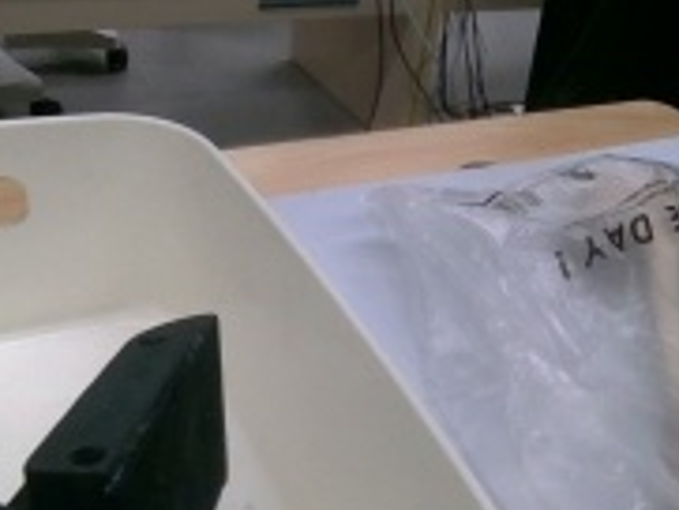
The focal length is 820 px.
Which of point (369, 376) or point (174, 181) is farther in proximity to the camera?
point (174, 181)

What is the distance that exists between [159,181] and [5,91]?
1.569m

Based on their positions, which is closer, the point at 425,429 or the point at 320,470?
the point at 425,429

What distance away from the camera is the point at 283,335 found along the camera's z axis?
10.67 inches

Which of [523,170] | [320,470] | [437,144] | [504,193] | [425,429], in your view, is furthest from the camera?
[437,144]

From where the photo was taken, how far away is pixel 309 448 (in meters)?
0.263

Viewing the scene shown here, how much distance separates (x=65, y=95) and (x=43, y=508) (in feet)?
6.553

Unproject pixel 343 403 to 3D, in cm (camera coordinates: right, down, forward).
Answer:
(0.1, 4.4, 23.9)

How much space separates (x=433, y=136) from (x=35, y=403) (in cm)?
37.6

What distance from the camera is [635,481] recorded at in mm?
317

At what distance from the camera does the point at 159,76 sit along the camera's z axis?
2.081 meters

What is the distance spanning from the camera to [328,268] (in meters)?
0.416

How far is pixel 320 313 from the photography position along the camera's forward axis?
0.809ft

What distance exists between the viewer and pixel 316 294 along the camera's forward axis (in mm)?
247

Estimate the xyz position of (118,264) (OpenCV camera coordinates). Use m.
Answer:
(-0.092, 0.005, 0.345)

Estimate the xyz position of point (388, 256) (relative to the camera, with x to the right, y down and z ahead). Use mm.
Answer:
(26, 2, 430)

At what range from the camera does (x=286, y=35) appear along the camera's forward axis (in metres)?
2.378

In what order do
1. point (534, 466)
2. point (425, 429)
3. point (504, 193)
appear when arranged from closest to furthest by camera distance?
point (425, 429) → point (534, 466) → point (504, 193)

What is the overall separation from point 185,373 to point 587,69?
1.566 metres

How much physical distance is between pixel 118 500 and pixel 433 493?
143 millimetres

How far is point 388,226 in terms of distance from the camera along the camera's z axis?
0.452 metres

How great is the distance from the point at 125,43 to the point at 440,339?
2.034 metres

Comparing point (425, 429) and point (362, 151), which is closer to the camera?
point (425, 429)
